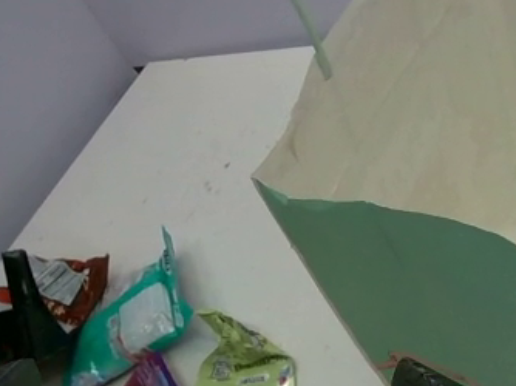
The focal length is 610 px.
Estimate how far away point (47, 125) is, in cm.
93.3
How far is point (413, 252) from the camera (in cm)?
20.3
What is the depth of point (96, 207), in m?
0.81
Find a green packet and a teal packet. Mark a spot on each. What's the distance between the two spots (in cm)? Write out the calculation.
Green packet: at (247, 368), depth ≈ 52.0 cm
Teal packet: at (138, 321), depth ≈ 58.2 cm
Difference in the image plane ≈ 10.8 cm
Depth difference = 58.2 − 52.0 = 6.2 cm
Straight-line distance = √(difference in the image plane² + depth difference²) = √(10.8² + 6.2²) = 12.5 cm
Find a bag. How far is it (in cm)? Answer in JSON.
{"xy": [458, 182], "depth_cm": 37.4}
